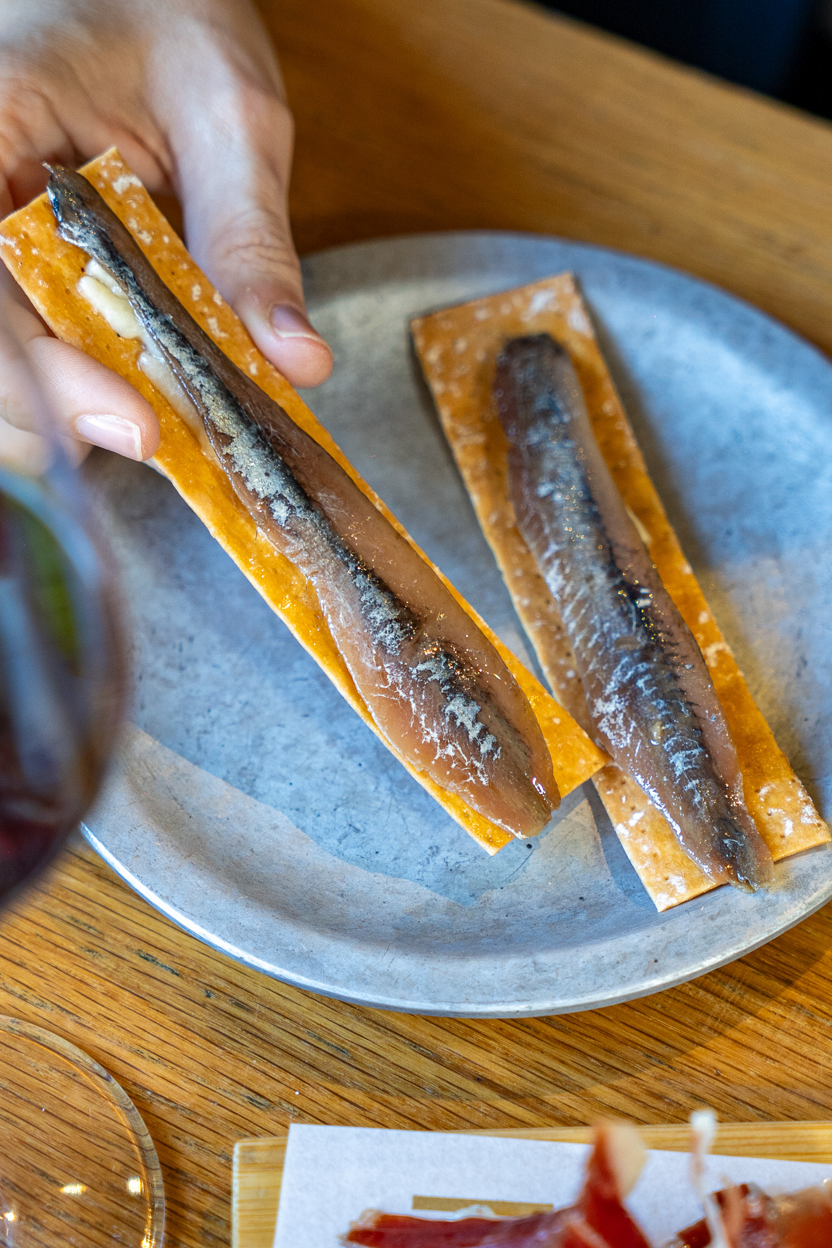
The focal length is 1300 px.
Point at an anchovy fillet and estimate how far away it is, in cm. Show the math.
Location: (342, 558)
Opposite edges: (58, 169), (542, 822)
Size in pixels = sqrt((542 - 58)**2 + (822 - 169)**2) = 813 px
Actual size ~ 13.0 cm
Distance from the camera = focal length * actual size / size in pixels = 1300 * 13.0 / 813 = 20.8 cm
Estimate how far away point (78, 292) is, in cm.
21.5
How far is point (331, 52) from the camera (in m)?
0.303
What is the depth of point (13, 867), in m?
0.139
